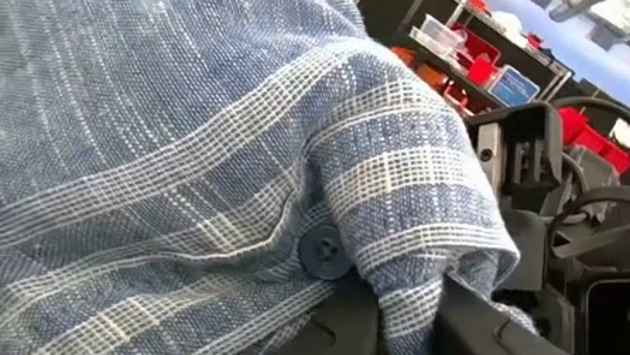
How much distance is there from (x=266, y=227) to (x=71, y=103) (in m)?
0.054

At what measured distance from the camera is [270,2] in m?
0.110

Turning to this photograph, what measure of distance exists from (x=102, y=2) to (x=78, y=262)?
0.062m

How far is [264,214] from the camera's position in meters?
0.099

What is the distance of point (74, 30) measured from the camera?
0.116 m

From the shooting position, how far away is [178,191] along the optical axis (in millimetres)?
99

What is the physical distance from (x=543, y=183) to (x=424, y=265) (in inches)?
4.29

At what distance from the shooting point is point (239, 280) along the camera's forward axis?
0.325ft

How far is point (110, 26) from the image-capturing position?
11.3 centimetres

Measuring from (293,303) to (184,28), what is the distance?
0.067 meters

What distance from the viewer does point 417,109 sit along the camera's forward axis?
95 millimetres

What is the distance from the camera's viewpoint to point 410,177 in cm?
8.9

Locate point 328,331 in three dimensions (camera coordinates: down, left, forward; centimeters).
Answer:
(2.4, -0.2, 6.9)

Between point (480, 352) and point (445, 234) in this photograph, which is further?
point (445, 234)

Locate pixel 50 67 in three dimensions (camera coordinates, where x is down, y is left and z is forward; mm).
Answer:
(-26, 63, 114)

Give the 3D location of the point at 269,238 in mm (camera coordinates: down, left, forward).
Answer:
(13, 10, 98)

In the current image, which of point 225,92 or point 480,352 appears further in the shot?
point 225,92

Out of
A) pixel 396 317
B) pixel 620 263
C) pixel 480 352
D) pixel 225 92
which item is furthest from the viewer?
pixel 620 263

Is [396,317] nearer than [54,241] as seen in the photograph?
Yes

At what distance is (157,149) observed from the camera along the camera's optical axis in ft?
0.331

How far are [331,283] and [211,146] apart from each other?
39 mm

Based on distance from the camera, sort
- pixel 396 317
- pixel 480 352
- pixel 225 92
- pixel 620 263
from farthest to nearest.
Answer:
pixel 620 263
pixel 225 92
pixel 396 317
pixel 480 352

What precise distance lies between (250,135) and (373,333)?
5.0 centimetres
